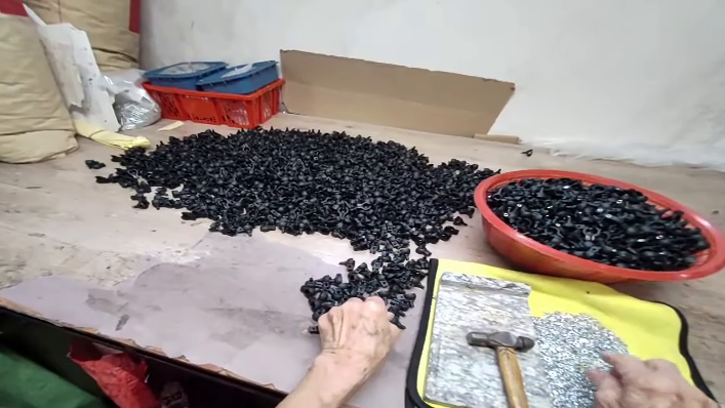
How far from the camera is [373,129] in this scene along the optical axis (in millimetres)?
1000

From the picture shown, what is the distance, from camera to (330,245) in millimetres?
497

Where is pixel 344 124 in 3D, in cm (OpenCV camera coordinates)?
(-5.7, -28.8, 101.6)

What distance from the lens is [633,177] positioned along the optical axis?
896 mm

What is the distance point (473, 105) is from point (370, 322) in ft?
2.884

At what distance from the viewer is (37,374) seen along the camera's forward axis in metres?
0.542

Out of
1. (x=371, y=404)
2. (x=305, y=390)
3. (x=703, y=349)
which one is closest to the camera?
(x=305, y=390)

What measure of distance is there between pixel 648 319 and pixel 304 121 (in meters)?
0.925

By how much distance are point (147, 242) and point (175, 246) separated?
0.048 meters

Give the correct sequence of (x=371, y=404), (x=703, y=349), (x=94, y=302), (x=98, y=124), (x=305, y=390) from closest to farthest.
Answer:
(x=305, y=390)
(x=371, y=404)
(x=94, y=302)
(x=703, y=349)
(x=98, y=124)

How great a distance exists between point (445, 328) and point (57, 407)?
846 mm

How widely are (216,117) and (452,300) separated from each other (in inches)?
34.35

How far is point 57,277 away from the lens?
0.378 metres

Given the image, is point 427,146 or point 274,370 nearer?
point 274,370

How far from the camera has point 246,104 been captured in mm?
893

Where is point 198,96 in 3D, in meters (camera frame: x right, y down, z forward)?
(-0.423, -0.355, 0.889)

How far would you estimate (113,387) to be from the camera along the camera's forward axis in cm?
38.6

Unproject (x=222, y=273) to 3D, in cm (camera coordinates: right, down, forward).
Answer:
(-19.4, 12.5, 41.6)

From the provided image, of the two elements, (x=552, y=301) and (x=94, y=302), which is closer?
(x=94, y=302)

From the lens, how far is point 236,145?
2.601 ft

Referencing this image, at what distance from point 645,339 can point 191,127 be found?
1061 mm

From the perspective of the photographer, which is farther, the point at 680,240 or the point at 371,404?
the point at 680,240

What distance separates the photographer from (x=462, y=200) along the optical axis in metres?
0.653
